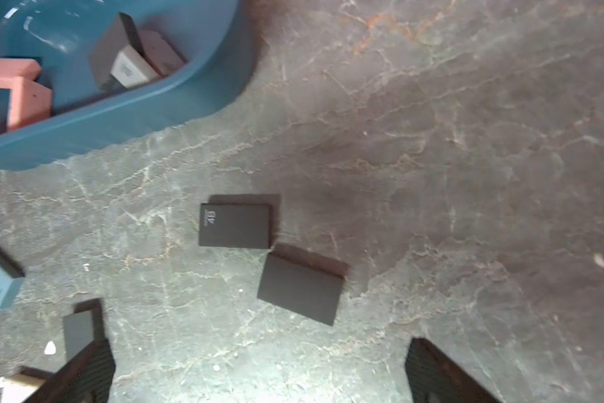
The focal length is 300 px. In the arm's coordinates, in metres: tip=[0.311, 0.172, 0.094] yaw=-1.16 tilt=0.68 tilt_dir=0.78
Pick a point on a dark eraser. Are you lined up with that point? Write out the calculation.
Dark eraser: at (297, 287)
Going straight down, the gripper lands at: (297, 310)
Error right in the image ≈ 0.001 m
Error up in the image ≈ 0.012 m
Image right, in the arm's axes = (cos(yaw), sin(yaw)) = (cos(-1.16), sin(-1.16)) = (0.399, -0.917)
Image up, in the arm's axes = (-sin(yaw), cos(yaw)) = (0.917, 0.399)
Move = error right * image right + error up * image up = 0.001 * (0.399, -0.917) + 0.012 * (0.917, 0.399) = (0.011, 0.004) m
Goal = tip + move = (0.311, 0.172) + (0.011, 0.004) = (0.322, 0.176) m
Distance to move = sqrt(0.011^2 + 0.004^2) = 0.012 m
Lined up (within 0.02 m)? 0.012 < 0.02, so yes
